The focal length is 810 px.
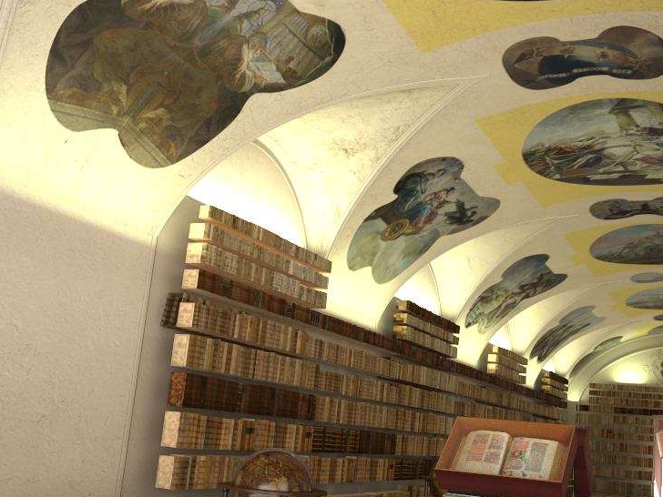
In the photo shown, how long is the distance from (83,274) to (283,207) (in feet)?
17.2

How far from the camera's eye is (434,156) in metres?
14.9

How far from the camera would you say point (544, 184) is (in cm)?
1724

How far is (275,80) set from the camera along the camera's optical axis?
11.4 m

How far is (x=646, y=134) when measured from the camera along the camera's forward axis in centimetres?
1449

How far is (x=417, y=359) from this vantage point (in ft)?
63.2

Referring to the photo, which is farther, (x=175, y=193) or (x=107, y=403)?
(x=175, y=193)

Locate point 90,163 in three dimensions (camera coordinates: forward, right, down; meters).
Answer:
(10.38, -3.01, -1.06)

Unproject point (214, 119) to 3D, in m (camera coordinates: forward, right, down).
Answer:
(11.42, -1.62, -1.79)

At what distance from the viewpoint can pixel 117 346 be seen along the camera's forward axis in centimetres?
1100

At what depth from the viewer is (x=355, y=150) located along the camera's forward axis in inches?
569

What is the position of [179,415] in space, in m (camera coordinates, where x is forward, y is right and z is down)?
(11.37, -2.12, 2.35)

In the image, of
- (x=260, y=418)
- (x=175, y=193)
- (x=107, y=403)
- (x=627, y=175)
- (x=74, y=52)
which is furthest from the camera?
(x=627, y=175)

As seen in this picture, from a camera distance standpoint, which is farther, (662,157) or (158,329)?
(662,157)

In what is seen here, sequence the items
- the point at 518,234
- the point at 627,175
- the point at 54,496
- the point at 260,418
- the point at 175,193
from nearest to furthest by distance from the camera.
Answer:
the point at 54,496
the point at 175,193
the point at 260,418
the point at 627,175
the point at 518,234

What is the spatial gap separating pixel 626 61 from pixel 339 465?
8.93m

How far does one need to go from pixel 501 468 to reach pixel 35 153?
6363 mm

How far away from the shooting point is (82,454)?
10399 millimetres

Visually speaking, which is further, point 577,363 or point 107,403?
point 577,363

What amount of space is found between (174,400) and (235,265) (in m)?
2.28

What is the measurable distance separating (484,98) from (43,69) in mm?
7041

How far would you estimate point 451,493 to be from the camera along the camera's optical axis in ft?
25.8

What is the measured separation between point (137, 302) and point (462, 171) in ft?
23.8
